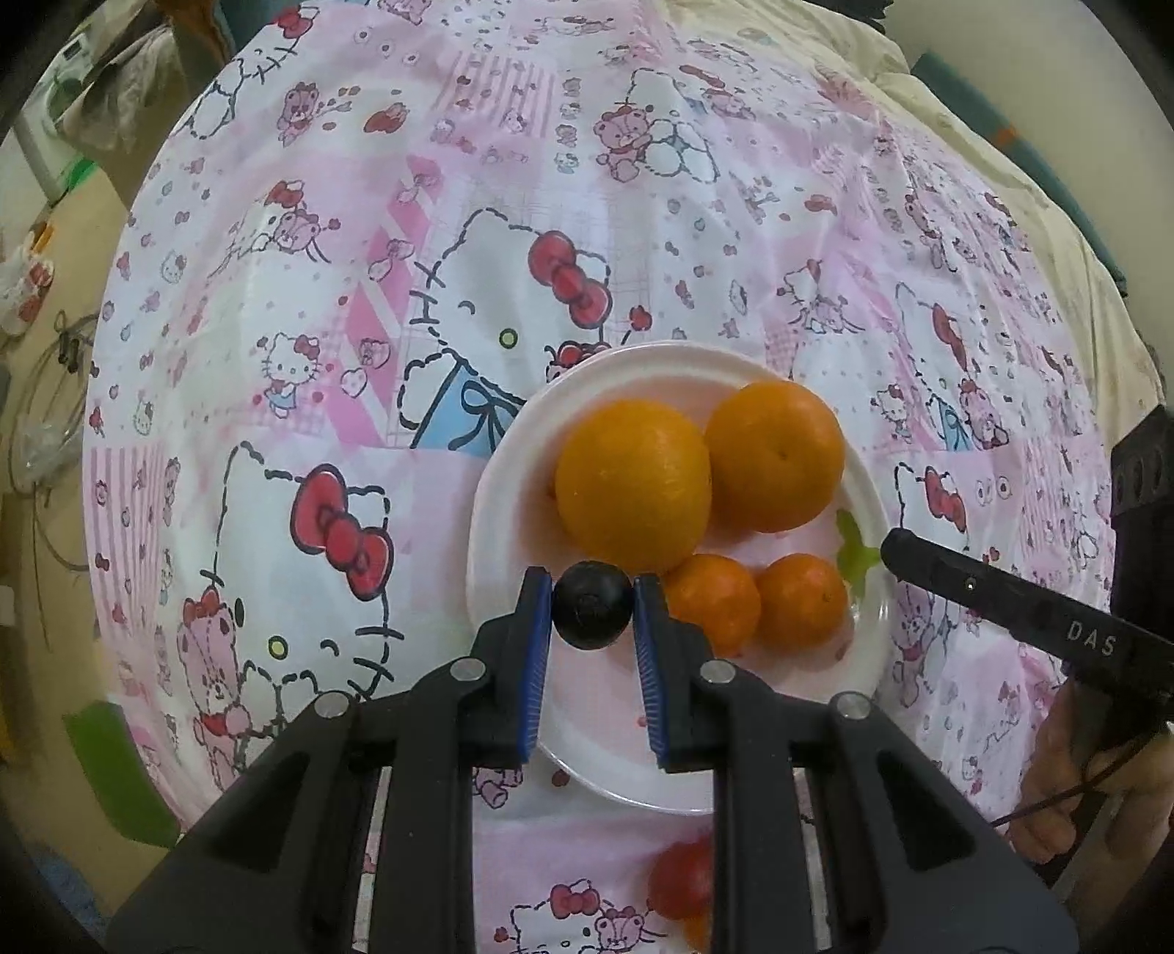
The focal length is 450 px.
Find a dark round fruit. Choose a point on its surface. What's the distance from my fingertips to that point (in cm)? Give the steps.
Where the fingertips would meet: at (588, 589), depth ≈ 13.1 cm
Dark round fruit: at (591, 604), depth ≈ 11.3 cm
Ahead = object depth − fingertip depth = 11.3 − 13.1 = -1.8 cm
Right of the fingertips ≈ 0.1 cm
Down from the fingertips ≈ -0.1 cm
Straight-line distance = √(ahead² + right² + down²) = √((-1.8)² + 0.1² + (-0.1)²) = 1.8 cm
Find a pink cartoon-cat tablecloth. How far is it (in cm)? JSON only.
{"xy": [331, 382], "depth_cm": 15.2}
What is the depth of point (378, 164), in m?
0.183
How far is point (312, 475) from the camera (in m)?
0.138
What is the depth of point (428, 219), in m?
0.188
